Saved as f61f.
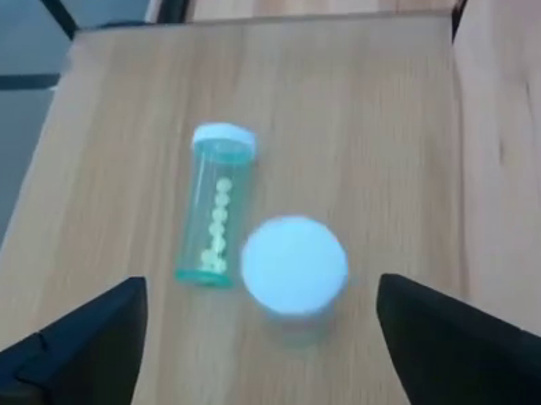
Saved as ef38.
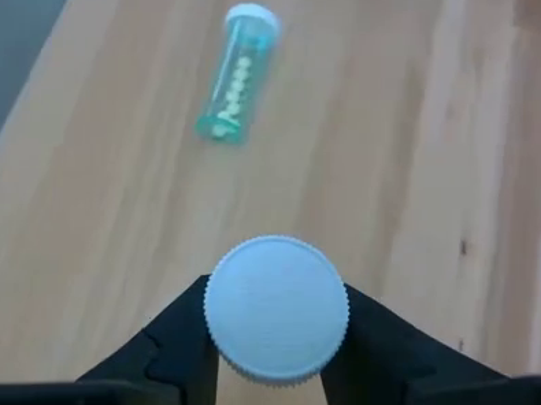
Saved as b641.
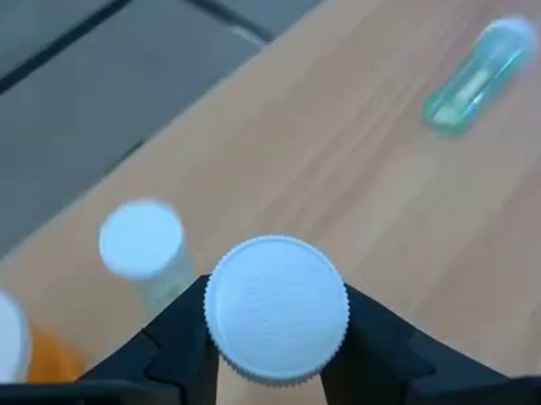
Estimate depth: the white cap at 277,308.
7.9 cm.
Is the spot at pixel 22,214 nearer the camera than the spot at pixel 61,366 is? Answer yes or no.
No.
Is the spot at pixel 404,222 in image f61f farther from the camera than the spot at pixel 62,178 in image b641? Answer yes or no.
No.
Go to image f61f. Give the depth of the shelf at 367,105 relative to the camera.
20.0 cm.
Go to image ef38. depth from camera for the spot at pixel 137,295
18.6 cm.
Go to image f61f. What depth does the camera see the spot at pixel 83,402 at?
6.5 cm.
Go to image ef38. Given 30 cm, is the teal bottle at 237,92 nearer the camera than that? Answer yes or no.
Yes.
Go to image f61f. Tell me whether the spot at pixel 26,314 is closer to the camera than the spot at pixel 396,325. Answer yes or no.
No.
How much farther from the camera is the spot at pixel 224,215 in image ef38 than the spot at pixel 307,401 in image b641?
3.9 cm.
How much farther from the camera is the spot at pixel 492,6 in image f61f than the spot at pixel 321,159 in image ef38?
17.6 cm.
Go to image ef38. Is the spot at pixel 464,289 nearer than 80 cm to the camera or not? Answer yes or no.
Yes.
